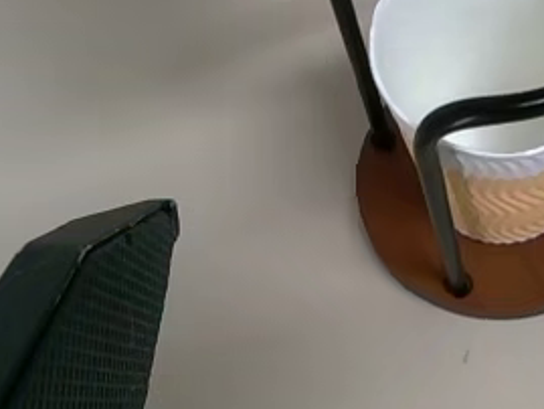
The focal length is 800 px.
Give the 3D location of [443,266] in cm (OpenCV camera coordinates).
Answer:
(5.5, 2.0, 25.3)

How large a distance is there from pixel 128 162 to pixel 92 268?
25.0 centimetres

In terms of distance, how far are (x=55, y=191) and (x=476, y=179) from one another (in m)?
0.181

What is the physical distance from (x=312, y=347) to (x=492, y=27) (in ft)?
0.409

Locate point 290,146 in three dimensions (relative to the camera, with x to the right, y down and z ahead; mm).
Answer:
(8, -22, 311)

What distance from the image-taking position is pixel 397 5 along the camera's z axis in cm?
22.7

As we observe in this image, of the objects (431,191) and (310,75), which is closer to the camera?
(431,191)

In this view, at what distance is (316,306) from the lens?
11.26 inches

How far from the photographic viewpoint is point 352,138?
30.7 cm

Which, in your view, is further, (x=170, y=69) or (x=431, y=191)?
(x=170, y=69)

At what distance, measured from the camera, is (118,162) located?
1.070ft

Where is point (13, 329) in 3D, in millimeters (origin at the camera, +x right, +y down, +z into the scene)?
(-21, 10, 70)

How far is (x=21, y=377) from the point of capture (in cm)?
6.5

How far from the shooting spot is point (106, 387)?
82mm

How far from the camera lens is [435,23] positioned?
24.3cm

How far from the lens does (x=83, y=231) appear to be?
0.087m

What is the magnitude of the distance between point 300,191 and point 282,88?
46 mm

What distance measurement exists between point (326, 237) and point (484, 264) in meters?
0.058

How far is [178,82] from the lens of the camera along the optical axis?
333mm

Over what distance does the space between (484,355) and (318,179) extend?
0.089 meters
